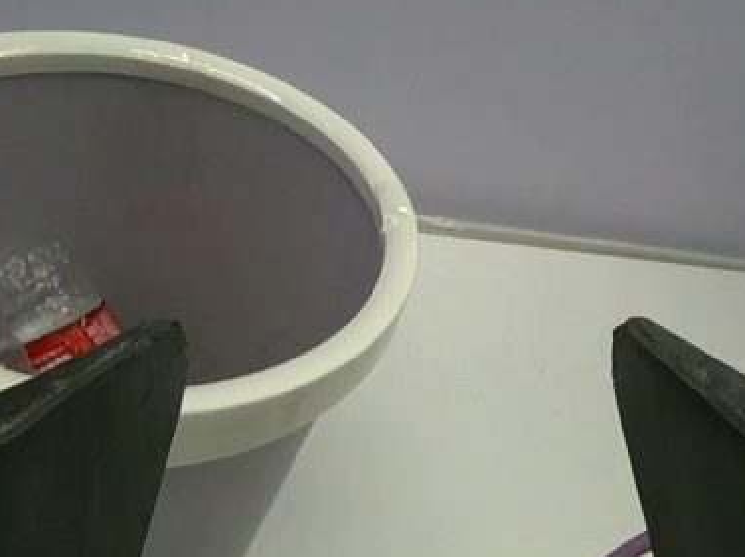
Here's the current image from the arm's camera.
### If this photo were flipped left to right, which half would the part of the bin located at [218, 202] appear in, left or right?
Right

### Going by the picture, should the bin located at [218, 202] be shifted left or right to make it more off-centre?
Left

